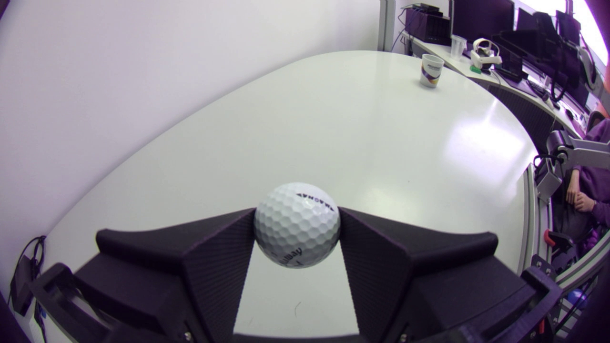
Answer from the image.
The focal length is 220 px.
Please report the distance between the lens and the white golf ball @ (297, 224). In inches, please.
4.2 in

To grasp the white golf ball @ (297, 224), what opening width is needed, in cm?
4.9 cm

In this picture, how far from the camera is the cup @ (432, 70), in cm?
56.8 cm

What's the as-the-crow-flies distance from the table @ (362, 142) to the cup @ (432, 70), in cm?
41.6 cm

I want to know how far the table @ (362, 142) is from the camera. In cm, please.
44.3 cm

